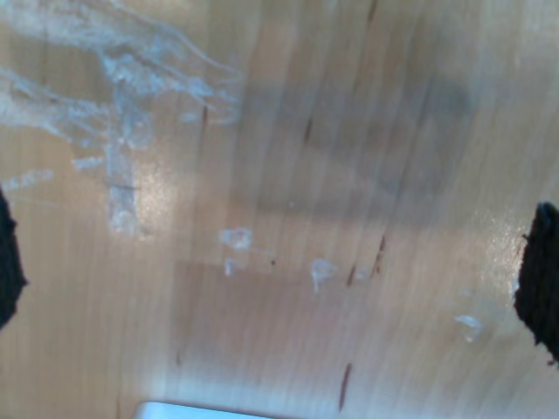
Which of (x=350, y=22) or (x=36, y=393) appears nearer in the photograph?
(x=350, y=22)

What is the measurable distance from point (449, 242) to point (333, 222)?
24mm

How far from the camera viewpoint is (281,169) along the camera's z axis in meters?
0.105

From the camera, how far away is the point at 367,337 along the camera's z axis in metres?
0.123

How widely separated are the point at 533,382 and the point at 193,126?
9.9 cm

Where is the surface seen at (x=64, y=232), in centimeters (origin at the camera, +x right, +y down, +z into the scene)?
(-4.8, 0.5, 11.5)

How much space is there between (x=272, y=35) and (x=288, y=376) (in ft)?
0.265

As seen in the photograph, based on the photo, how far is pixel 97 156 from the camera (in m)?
0.106

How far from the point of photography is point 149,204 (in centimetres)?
11.1

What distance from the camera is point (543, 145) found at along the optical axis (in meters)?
0.100

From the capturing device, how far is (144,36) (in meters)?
0.095

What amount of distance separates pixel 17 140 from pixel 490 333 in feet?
0.356

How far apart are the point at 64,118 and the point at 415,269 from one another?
0.077m

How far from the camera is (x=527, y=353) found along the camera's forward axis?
0.404 ft

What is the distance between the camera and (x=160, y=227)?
0.113 metres

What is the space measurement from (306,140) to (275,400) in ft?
0.229

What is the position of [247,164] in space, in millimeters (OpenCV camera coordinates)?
(-8, -9, 105)

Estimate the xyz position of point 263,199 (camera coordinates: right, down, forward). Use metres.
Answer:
(-0.005, -0.002, 0.108)

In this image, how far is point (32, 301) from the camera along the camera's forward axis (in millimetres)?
124

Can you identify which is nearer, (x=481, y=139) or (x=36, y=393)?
(x=481, y=139)
